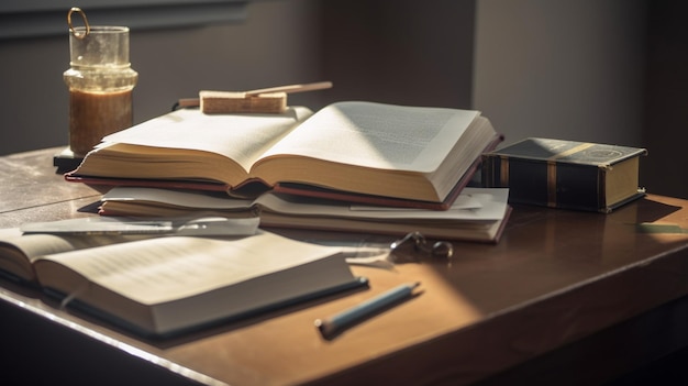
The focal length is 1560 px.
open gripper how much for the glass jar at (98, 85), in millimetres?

72 millimetres

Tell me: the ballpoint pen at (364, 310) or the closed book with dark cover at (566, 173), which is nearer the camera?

The ballpoint pen

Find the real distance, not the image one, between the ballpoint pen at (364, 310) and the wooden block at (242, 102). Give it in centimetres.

57.3 centimetres

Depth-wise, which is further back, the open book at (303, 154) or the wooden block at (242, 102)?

The wooden block

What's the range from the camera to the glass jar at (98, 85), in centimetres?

164.1 centimetres

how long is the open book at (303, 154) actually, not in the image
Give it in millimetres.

396 millimetres

